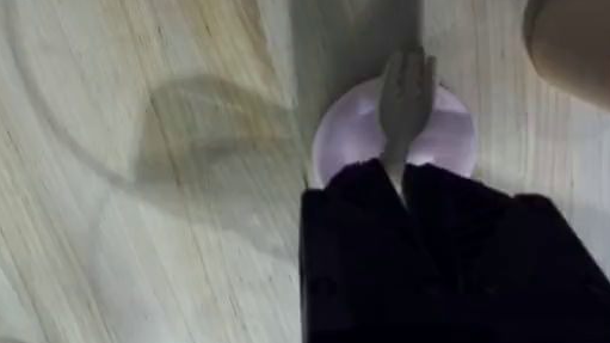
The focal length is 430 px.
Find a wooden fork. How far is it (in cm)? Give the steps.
Location: (405, 100)
Opposite edges: (379, 110), (427, 120)
Size in pixels = √((427 − 379)² + (120 − 110)²) = 49 px
Real size ≈ 2.2 cm
Depth = focal length × real size ÷ size in pixels = 430 × 2.2 ÷ 49 = 19.3 cm
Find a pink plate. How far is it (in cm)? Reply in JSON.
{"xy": [455, 136], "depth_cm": 21.0}
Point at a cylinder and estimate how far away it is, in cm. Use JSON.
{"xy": [608, 35], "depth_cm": 15.1}
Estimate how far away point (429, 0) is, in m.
0.196
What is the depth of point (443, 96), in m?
0.198
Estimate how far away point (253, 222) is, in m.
0.239
